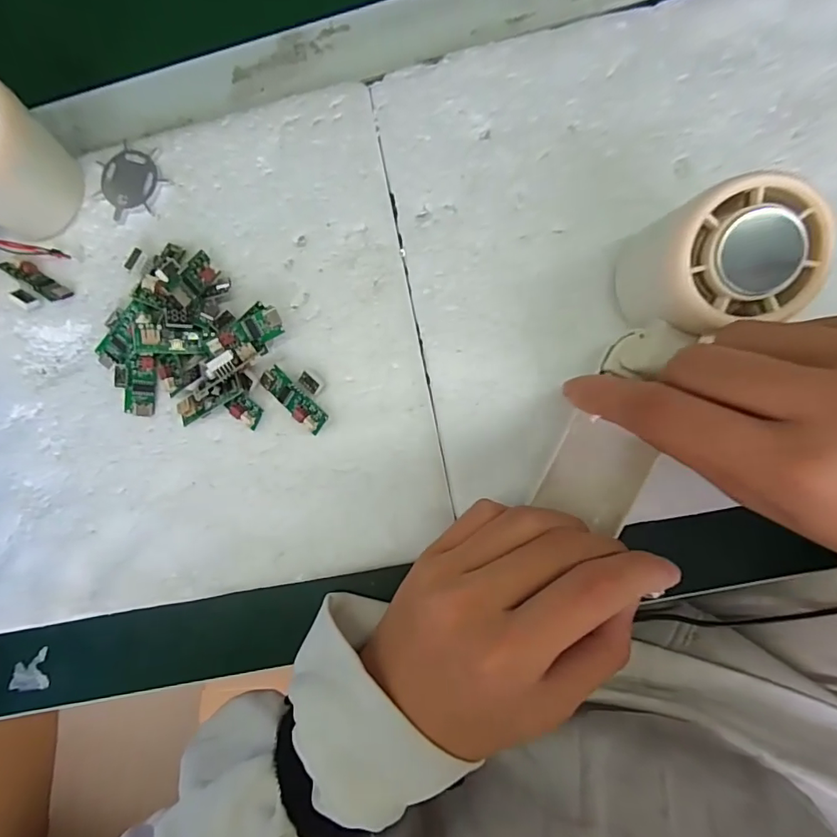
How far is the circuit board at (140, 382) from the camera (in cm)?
25.2
